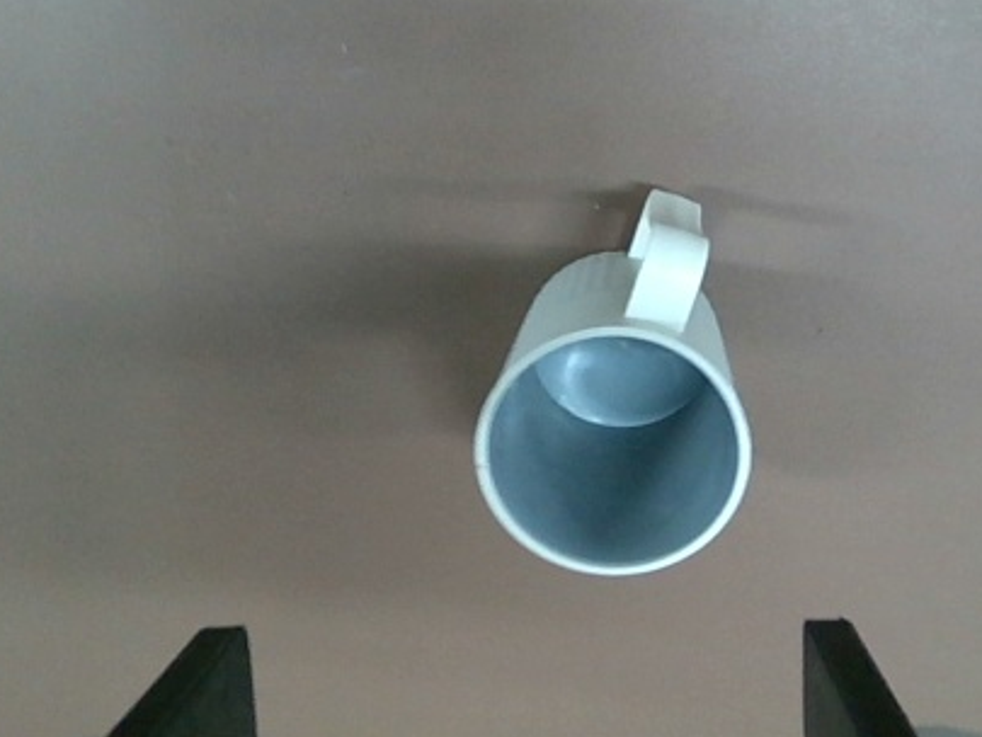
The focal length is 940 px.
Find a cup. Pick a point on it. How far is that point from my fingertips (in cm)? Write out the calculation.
Where the fingertips would meet: pixel (531, 636), depth ≈ 16.4 cm
Cup: pixel (612, 437), depth ≈ 36.6 cm
Forward = object depth - fingertip depth = 36.6 - 16.4 = 20.2 cm
Right of the fingertips ≈ 1.8 cm
Down from the fingertips ≈ -0.4 cm
Total distance = √(forward² + right² + down²) = √(20.2² + 1.8² + (-0.4)²) = 20.3 cm
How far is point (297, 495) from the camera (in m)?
0.398
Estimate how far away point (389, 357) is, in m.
0.375
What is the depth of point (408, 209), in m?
0.354
